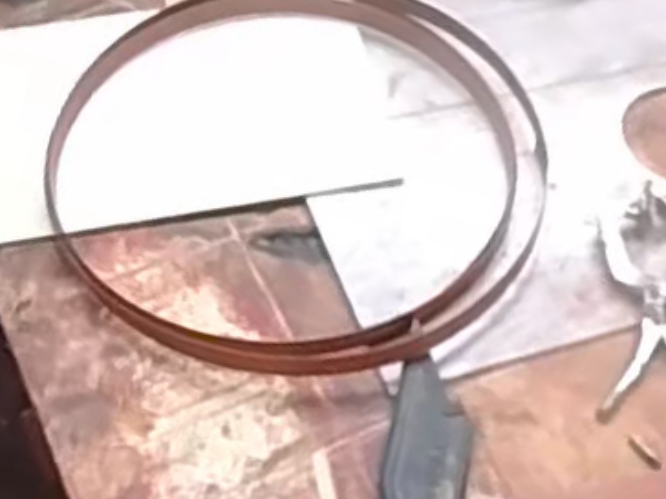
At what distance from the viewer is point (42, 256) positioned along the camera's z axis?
2.643 ft

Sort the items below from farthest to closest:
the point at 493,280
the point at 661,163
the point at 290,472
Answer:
the point at 661,163 → the point at 493,280 → the point at 290,472

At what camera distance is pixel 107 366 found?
0.760 meters

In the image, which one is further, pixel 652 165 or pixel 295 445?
pixel 652 165

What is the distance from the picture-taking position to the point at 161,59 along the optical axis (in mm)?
915

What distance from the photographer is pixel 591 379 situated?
2.465ft

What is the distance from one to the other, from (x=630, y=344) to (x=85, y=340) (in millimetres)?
374

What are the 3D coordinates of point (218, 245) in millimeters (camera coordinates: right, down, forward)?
(-83, -3, 822)

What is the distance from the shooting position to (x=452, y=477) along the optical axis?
0.697 meters

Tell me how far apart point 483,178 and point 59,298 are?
1.059ft

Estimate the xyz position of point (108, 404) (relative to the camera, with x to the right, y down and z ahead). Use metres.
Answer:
(-0.147, 0.102, 0.741)

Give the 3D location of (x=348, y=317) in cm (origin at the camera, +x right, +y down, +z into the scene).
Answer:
(1.1, 4.7, 77.6)

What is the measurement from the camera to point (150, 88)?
2.941ft

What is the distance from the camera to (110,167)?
0.846m

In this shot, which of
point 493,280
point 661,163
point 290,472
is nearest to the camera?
point 290,472

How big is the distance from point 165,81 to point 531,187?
0.302 metres

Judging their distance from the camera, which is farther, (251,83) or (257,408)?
(251,83)

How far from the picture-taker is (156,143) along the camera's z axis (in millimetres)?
863

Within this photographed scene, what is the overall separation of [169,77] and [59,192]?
0.141m

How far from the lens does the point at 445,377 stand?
0.746 m

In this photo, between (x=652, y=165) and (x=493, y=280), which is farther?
(x=652, y=165)

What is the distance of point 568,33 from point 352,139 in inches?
8.78

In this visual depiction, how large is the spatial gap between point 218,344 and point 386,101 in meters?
0.264
